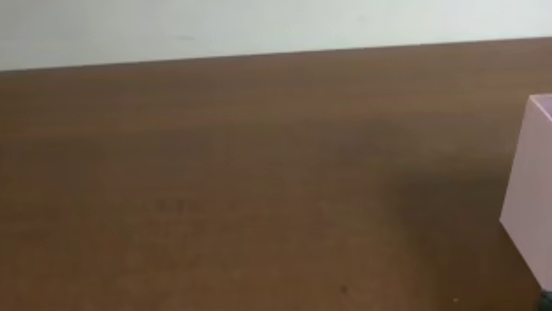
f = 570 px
Please tell me the depth of pixel column 294, row 27 as seen from the camera. Measure in cm.
61cm
Let me know the depth of pixel column 452, row 206. Measure in cm.
40cm
Judging by depth only, is pixel column 378, row 0 nearer to the viewer than pixel column 180, row 148?
nope
How far does pixel column 180, row 150 lie from the point of view of this shot in cm?
46cm
When you look at this picture and think about how far things are from the camera, which would you say is nearer, pixel column 463, row 109 or pixel column 199, row 7?
pixel column 463, row 109
How far are pixel column 294, row 27 and pixel column 199, row 7 from each other in cm?
10cm
In three-dimensional space, how far apart are pixel column 180, row 150 and pixel column 463, row 109 in cm?
25cm
